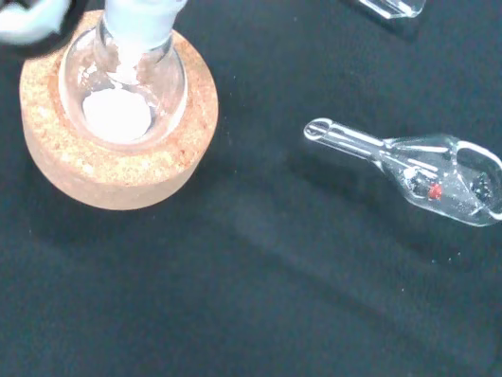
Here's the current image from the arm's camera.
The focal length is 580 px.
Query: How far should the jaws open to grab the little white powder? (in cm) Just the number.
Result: 2.5
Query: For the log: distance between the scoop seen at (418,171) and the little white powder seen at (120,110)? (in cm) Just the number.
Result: 14.1
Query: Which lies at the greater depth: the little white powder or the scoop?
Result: scoop
